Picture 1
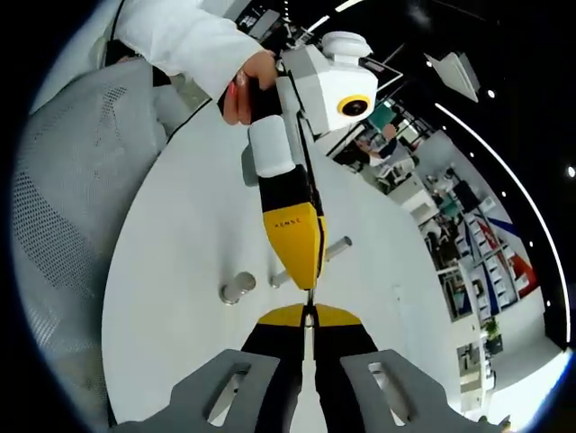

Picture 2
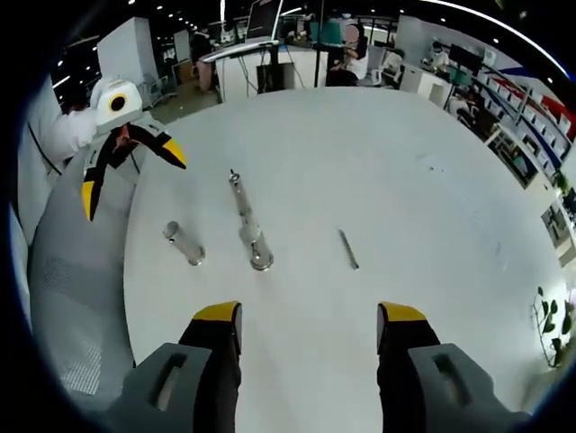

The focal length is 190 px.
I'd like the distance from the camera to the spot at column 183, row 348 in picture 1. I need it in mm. Approx. 138 mm.
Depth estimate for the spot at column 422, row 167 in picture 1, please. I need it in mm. Approx. 4633 mm.
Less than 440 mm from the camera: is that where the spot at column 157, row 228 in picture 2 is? Yes.
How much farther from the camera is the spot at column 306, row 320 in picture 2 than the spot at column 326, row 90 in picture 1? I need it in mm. 65 mm.
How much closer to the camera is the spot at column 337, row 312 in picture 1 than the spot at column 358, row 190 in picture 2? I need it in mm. 177 mm.
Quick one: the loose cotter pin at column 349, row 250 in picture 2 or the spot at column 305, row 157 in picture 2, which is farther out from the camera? The spot at column 305, row 157 in picture 2.
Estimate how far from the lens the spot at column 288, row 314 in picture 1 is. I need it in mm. Approx. 93 mm.
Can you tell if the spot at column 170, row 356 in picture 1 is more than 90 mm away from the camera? Yes.
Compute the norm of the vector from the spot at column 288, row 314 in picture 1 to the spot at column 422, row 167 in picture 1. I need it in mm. Approx. 6014 mm.
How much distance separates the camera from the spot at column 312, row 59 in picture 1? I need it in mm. Approx. 97 mm.
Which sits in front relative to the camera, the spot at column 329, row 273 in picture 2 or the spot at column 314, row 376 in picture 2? The spot at column 314, row 376 in picture 2.
